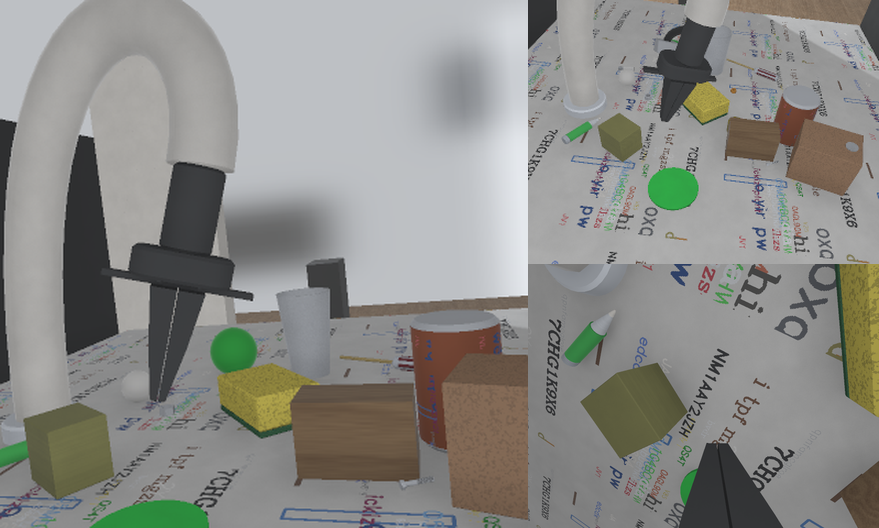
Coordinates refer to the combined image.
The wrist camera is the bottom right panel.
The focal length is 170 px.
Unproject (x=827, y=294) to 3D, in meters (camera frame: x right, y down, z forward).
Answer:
(0.088, -0.072, 0.122)

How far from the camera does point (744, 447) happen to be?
0.18 meters

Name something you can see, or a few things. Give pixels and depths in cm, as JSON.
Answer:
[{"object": "block", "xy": [635, 408], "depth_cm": 13.1}, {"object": "marker", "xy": [587, 340], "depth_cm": 17.5}]

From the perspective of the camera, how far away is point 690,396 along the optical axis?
17.9 cm

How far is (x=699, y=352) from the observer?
0.16 m

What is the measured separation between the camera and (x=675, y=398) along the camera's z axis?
0.577ft

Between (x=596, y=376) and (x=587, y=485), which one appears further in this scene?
(x=587, y=485)

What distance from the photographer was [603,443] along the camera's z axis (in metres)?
0.24

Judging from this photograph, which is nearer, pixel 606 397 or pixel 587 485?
pixel 606 397

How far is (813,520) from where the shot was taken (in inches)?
7.14

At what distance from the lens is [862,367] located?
10.6cm

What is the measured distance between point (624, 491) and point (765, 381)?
26.0cm

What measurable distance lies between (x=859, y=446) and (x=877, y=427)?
0.02m

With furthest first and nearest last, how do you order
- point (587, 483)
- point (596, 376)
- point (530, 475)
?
point (530, 475)
point (587, 483)
point (596, 376)

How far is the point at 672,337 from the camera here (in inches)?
6.50

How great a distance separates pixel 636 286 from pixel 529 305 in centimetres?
15.0

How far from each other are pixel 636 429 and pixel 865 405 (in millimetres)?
161

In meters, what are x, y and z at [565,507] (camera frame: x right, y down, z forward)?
(-0.266, 0.213, 0.331)
